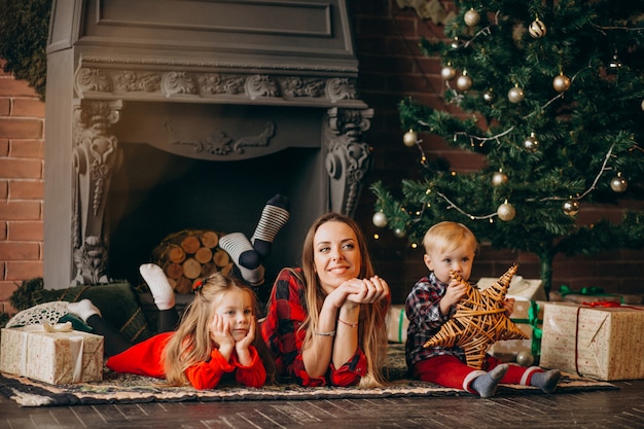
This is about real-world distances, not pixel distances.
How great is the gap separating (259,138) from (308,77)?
350mm

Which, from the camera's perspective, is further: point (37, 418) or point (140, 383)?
point (140, 383)

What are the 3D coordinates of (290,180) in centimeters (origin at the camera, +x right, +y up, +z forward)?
(-15, 17, 448)

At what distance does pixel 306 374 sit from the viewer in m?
2.99

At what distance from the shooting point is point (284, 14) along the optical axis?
164 inches

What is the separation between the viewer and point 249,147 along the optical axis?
4125 mm

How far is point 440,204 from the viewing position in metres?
4.14

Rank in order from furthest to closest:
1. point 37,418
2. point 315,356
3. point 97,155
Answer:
point 97,155
point 315,356
point 37,418

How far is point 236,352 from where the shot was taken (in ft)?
9.62

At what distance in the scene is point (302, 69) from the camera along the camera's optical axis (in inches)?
161

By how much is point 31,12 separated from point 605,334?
293 cm

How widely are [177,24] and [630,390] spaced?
2.38 metres

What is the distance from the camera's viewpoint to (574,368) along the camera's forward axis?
11.3 ft

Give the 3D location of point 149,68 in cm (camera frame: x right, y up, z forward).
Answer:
(-74, 62, 391)

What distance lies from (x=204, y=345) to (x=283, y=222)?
0.86 meters

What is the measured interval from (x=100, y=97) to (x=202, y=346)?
4.49ft

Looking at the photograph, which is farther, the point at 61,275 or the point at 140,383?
the point at 61,275

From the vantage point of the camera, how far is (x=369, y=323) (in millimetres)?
3008

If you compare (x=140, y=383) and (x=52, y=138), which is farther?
(x=52, y=138)

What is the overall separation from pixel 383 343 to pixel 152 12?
1.87 m

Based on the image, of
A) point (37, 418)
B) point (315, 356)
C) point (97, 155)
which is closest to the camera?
point (37, 418)

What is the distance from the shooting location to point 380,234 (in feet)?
15.9

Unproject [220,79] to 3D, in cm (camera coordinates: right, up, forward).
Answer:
(-44, 59, 401)
